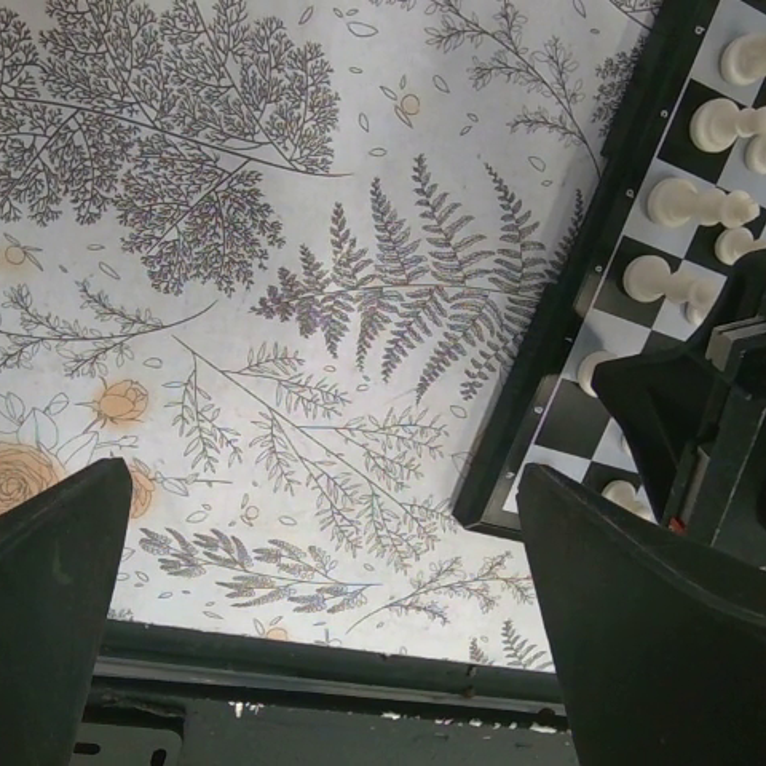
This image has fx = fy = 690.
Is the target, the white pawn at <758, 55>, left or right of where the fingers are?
Right.
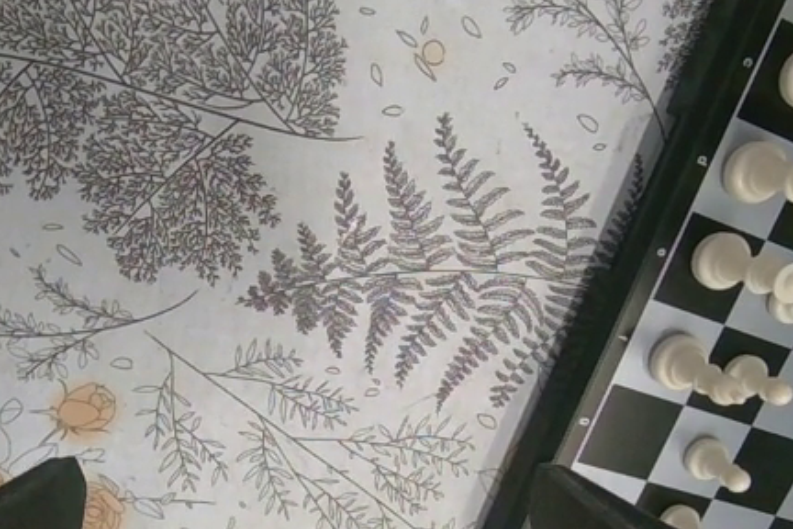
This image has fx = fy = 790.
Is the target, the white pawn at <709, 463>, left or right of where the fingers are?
Right.
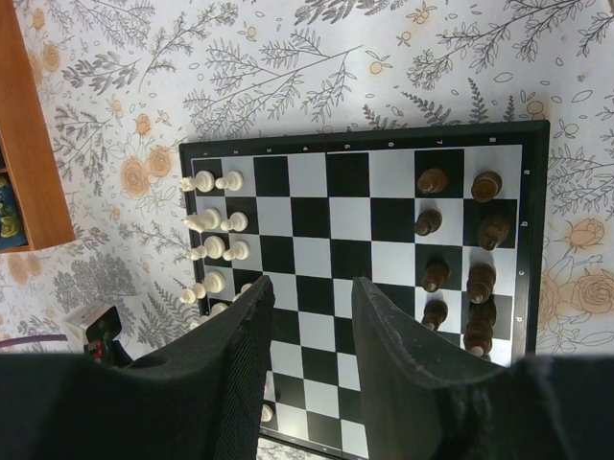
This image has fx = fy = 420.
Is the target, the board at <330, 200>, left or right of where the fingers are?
Right.
